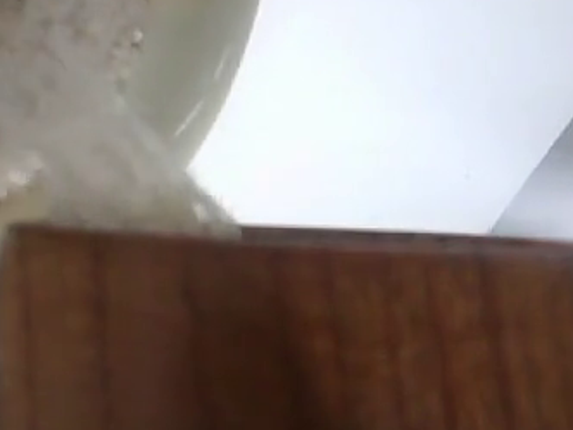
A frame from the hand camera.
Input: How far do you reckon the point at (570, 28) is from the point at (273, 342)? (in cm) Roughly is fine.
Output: 52 centimeters.
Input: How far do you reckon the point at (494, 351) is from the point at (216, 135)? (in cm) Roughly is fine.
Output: 20 centimeters.
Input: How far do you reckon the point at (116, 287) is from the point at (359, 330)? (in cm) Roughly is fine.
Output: 2 centimeters.
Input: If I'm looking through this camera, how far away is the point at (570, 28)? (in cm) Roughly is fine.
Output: 54 centimeters.
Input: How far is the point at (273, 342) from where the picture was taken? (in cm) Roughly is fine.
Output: 8 centimeters.
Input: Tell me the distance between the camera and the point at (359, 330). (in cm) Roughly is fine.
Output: 8 centimeters.
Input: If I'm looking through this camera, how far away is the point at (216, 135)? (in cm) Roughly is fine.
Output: 27 centimeters.
